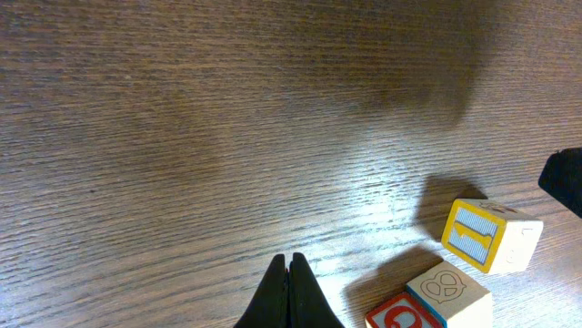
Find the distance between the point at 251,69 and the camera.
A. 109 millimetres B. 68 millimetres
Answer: A.
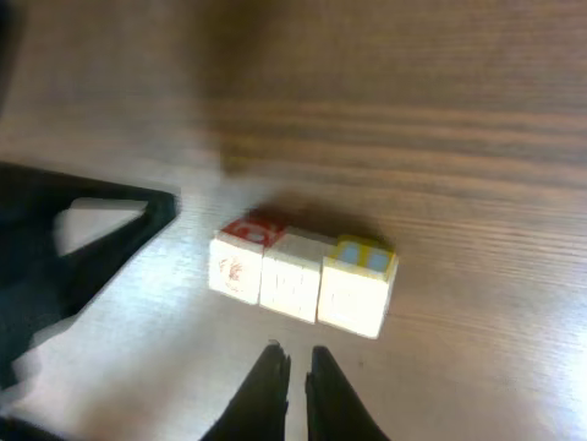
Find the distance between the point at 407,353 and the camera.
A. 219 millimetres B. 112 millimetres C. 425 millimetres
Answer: A.
